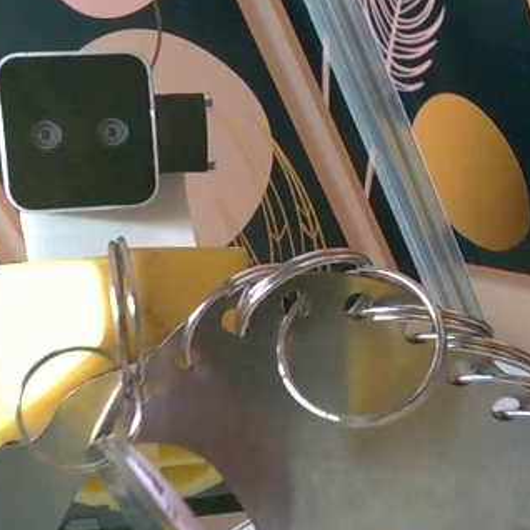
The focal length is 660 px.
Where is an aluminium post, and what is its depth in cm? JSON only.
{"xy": [382, 150], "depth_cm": 74.7}
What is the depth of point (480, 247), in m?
0.737
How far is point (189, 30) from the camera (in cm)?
67.8
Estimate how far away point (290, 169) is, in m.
0.740
